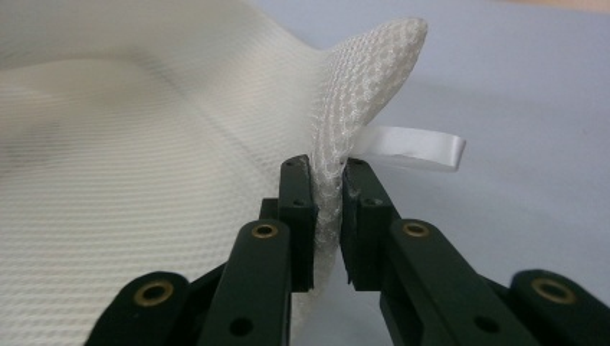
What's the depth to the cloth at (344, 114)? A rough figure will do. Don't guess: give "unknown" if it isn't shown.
Somewhere near 112 mm.

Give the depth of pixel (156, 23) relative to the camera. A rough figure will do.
Maybe 197 mm.

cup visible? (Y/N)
N.

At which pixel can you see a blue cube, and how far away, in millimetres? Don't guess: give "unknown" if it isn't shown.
unknown

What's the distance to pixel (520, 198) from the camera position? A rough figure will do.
Pixel (520, 198) sits about 143 mm away.

